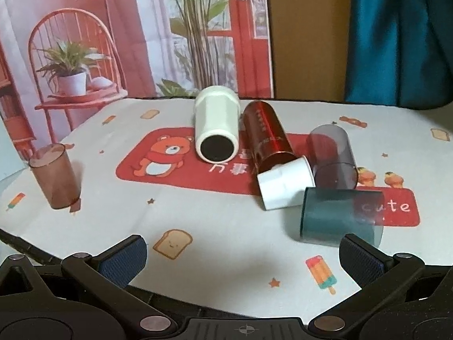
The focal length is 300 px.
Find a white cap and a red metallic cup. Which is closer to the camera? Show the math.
White cap: at (216, 103), depth ≈ 50.6 cm
Red metallic cup: at (269, 144), depth ≈ 42.7 cm
Compare the depths: 42.7 < 50.6
Answer: red metallic cup
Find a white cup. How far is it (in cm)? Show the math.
Position in the image: (284, 184)
Edge pixels: (260, 191), (313, 177)
Apparent span = √((313 - 260)² + (191 - 177)²) = 55 px
Actual span ≈ 6.8 cm
Depth = focal length × actual span / apparent span = 300 × 6.8 / 55 = 37.1 cm
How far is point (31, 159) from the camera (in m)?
0.39
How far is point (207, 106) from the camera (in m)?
0.50
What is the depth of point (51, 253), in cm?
35.3
